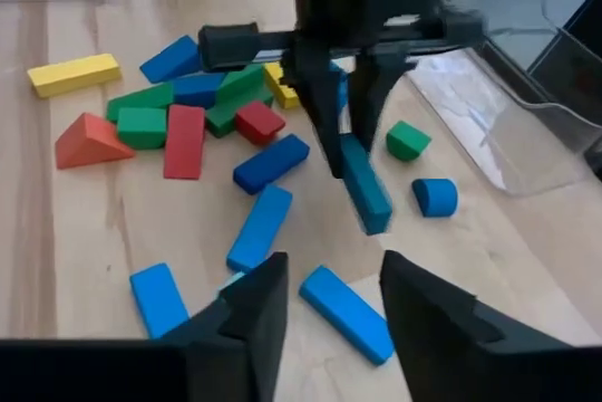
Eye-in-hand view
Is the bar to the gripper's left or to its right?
Right
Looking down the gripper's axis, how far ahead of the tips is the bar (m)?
0.117 m
